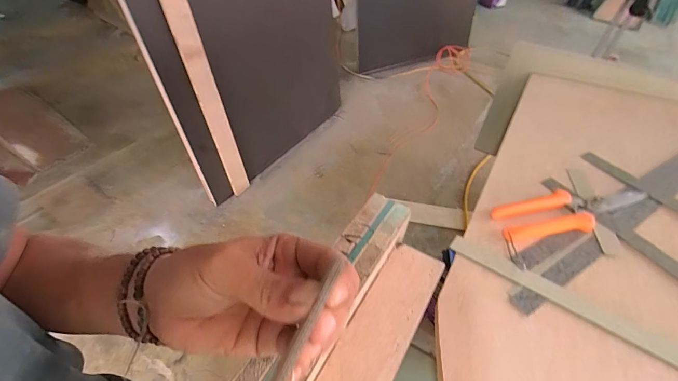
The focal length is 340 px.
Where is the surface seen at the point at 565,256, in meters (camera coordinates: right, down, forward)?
(0.228, 0.066, 0.344)

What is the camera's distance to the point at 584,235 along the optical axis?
361mm

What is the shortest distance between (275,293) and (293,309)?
0.049 feet

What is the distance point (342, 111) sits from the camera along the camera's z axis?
2.807m

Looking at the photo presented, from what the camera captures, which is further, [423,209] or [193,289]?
[423,209]

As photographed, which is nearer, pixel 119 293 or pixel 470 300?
pixel 119 293

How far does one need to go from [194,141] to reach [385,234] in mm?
1548

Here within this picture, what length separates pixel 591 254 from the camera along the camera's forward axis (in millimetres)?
345

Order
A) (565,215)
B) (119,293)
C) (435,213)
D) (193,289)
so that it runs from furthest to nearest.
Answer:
(435,213), (565,215), (119,293), (193,289)

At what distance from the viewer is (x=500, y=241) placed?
14.25 inches

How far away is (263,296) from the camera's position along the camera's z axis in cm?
16.8

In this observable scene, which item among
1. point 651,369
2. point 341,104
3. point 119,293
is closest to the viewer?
point 119,293

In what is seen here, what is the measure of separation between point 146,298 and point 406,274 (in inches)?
8.42

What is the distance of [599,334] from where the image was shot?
0.291 m

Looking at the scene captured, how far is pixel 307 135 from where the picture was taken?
8.910 feet

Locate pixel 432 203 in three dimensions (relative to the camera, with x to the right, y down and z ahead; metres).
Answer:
(0.571, 0.078, 2.084)

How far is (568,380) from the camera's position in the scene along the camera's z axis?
0.264 metres

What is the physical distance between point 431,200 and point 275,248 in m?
1.981

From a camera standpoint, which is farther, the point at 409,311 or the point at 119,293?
the point at 409,311

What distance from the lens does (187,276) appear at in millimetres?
179

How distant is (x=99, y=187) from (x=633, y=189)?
8.321ft

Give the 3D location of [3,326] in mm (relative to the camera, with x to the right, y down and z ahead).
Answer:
(-218, 89, 222)

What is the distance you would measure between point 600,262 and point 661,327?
0.220 feet
